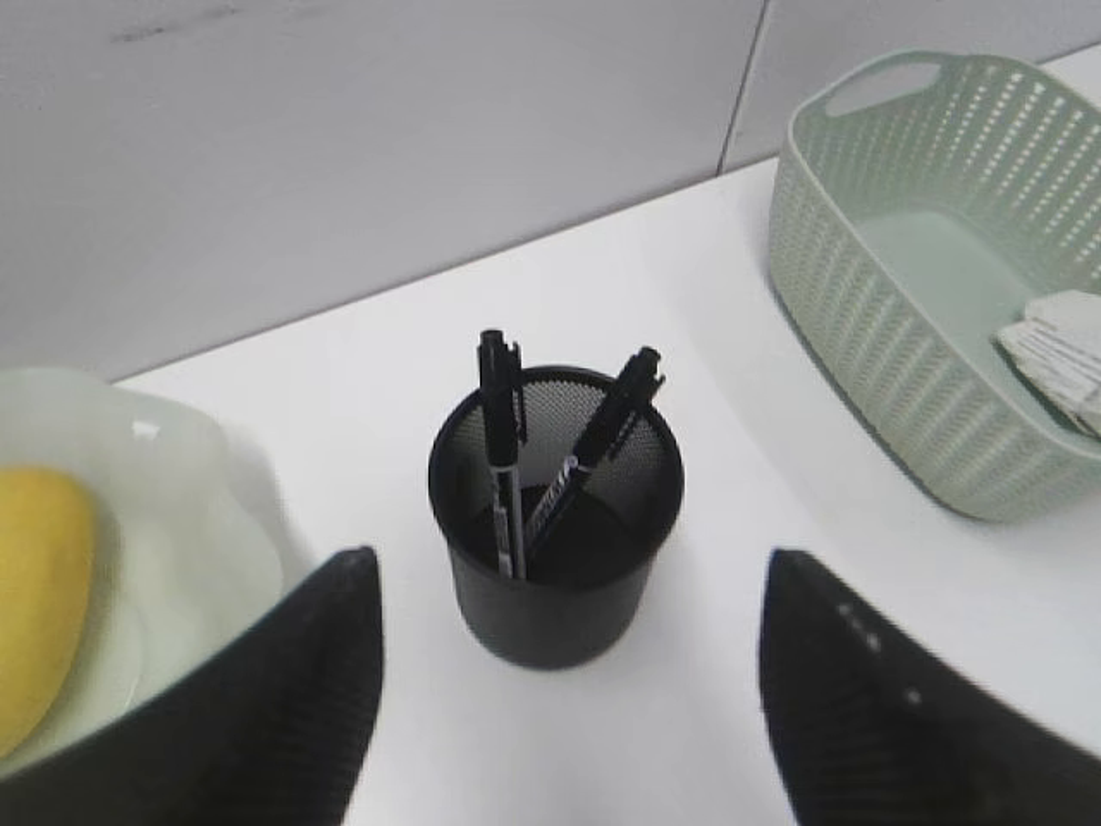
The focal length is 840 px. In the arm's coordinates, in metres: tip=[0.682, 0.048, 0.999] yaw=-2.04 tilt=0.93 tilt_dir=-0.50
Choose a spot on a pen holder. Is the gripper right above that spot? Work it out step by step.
Pen holder: pixel (556, 618)
Where the gripper would land: (529, 812)
Offset right in the image ≈ 0.005 m
Offset up in the image ≈ 0.047 m
Image right, in the arm's axes = (cos(yaw), sin(yaw)) = (cos(-2.04), sin(-2.04)) = (-0.452, -0.892)
Image up, in the arm's axes = (-sin(yaw), cos(yaw)) = (0.892, -0.452)
Move = offset right · image right + offset up · image up = 0.005 · (-0.452, -0.892) + 0.047 · (0.892, -0.452) = (0.040, -0.026) m
Target = tip + move = (0.682, 0.048) + (0.040, -0.026) = (0.722, 0.022) m
Length of the move = √(0.040² + (-0.026)²) = 0.048 m
Lined up (within 0.02 m)? 0.048 ≥ 0.02, so no
